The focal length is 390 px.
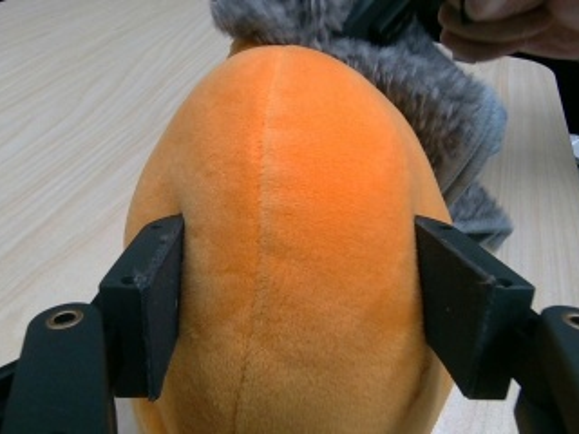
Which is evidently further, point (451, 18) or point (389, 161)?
point (451, 18)

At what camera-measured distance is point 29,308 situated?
0.173 m

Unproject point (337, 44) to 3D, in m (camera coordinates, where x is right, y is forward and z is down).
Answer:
(0.017, 0.146, -0.064)

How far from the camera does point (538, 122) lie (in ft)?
1.083

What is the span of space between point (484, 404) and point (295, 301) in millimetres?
135

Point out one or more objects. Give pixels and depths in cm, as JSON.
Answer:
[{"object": "orange plush", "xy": [284, 235], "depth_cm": 7.5}]

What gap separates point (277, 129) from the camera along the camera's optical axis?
83 millimetres

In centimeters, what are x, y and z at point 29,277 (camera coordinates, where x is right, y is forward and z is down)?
(-12.8, 18.4, 3.0)

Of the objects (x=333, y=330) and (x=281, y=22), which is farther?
(x=281, y=22)

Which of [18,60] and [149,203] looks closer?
[149,203]

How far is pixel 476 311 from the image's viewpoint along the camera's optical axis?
0.231ft

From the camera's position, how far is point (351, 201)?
7.9 centimetres

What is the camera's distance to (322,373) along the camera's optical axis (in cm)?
7.2

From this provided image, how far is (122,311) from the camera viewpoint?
0.202 ft

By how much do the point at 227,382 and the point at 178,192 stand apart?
42mm

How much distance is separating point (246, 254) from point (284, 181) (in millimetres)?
16

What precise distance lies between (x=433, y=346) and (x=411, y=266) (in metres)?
0.016

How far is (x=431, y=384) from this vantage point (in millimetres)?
88
